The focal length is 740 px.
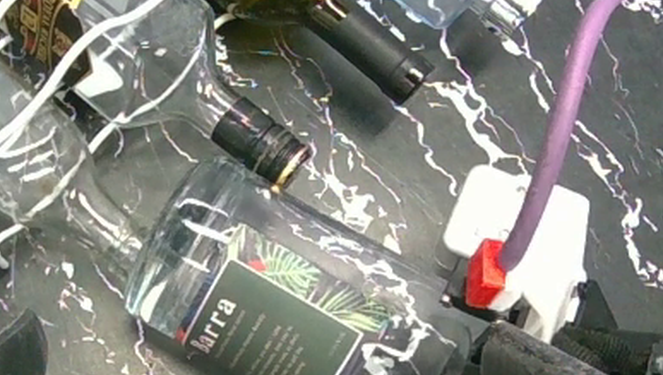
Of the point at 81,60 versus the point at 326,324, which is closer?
the point at 326,324

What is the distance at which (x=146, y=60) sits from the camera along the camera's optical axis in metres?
0.38

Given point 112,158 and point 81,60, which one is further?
point 112,158

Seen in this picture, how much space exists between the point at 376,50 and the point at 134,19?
0.447ft

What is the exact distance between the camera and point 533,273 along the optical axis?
253 millimetres

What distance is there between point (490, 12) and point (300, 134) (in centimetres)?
13.5

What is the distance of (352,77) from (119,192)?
0.16 meters

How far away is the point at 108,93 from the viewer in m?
0.39

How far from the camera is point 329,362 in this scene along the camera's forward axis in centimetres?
33.4

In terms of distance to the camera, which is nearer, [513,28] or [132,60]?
[132,60]

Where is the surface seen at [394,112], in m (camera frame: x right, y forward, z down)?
(0.038, 0.472, -0.046)

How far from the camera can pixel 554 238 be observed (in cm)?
26.5

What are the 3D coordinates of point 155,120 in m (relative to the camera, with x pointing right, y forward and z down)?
(-0.100, 0.415, -0.037)

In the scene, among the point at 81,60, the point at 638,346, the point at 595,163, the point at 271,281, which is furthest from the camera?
the point at 595,163

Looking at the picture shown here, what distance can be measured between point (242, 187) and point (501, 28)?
0.20m

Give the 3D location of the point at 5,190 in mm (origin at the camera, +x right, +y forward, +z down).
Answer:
(-170, 373, 2)

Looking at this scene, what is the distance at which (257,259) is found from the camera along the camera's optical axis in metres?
0.33

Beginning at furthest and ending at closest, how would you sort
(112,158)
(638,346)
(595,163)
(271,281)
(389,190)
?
(595,163), (389,190), (112,158), (271,281), (638,346)

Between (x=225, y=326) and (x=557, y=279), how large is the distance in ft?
0.48

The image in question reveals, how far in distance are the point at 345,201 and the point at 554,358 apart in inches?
12.82

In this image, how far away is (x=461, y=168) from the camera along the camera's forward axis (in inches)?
18.42

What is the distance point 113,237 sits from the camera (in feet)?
1.27

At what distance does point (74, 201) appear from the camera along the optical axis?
1.253 ft
